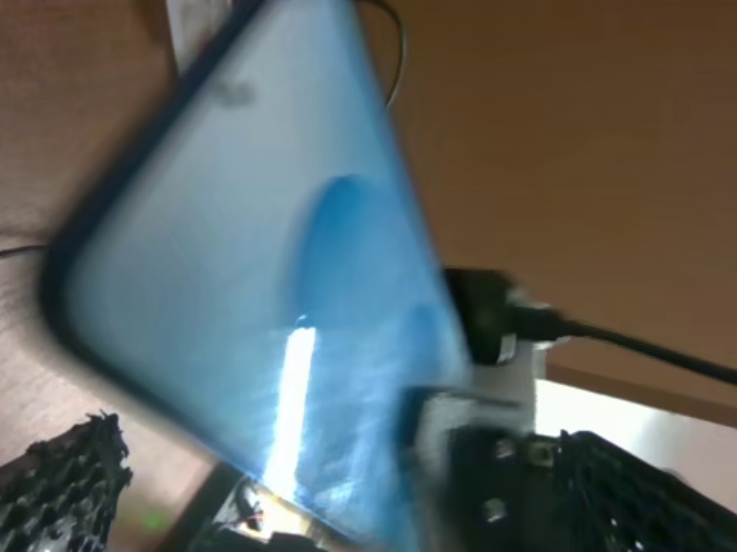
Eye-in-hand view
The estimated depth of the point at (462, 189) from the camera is 80.5 centimeters.
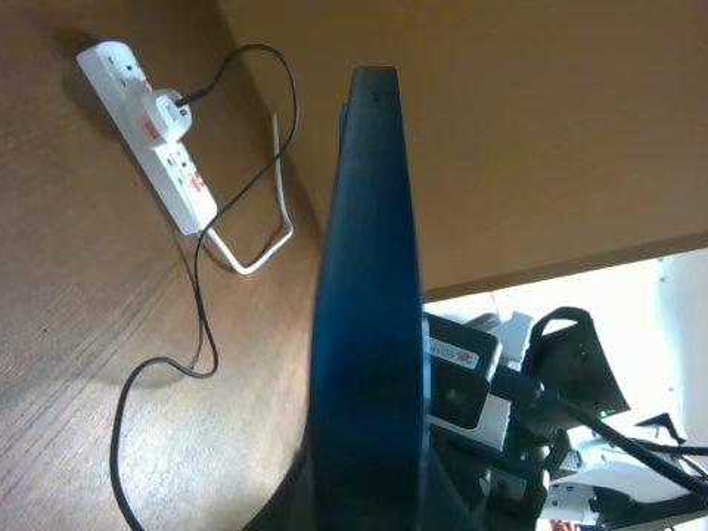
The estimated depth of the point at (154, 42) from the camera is 60.6 centimeters.
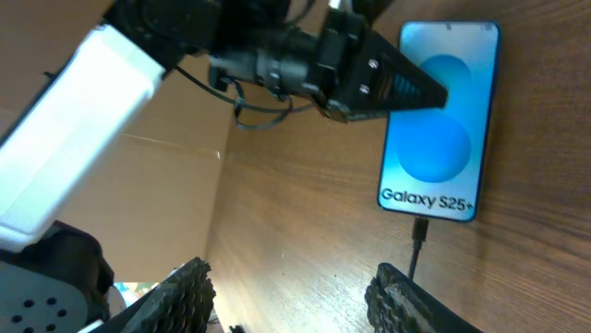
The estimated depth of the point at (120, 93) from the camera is 22.2 centimeters.
